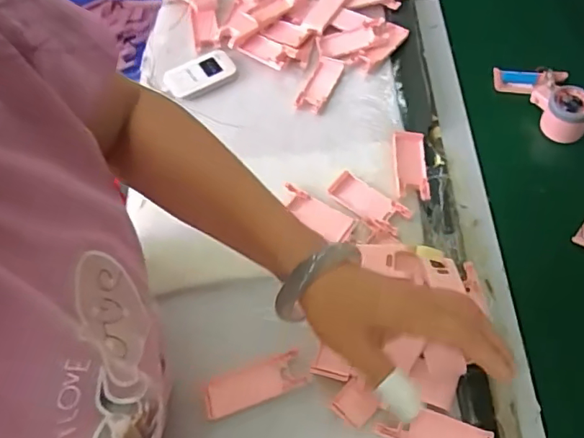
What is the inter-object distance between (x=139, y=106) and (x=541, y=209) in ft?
1.78

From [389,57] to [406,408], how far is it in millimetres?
562

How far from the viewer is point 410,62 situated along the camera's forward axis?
753mm

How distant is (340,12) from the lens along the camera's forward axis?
0.79 metres

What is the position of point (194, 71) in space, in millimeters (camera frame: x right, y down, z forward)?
(-136, -212, 772)

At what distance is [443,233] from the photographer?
597 millimetres

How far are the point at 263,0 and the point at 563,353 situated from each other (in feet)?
2.30

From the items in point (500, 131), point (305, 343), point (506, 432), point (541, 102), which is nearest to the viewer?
point (506, 432)

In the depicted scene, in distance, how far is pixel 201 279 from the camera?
0.59m

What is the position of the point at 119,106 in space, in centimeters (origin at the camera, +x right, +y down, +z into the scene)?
(-12.7, -8.5, 41.6)

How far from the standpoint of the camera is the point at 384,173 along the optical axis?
2.089 feet

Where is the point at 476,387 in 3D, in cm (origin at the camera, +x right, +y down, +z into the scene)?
(18.6, 16.9, 50.6)

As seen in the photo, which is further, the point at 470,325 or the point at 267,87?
the point at 267,87

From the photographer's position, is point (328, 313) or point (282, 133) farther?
point (282, 133)

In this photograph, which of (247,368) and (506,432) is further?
(247,368)

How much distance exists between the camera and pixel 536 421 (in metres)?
0.48

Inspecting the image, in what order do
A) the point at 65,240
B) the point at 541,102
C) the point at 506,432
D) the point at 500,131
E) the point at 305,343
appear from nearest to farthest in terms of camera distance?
the point at 65,240
the point at 506,432
the point at 305,343
the point at 541,102
the point at 500,131

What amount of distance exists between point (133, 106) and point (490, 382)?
408 millimetres

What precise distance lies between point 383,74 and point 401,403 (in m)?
0.54

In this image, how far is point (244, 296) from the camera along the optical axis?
571mm

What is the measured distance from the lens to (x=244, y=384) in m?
0.54

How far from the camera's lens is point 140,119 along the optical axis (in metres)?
0.41

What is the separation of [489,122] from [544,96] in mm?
91
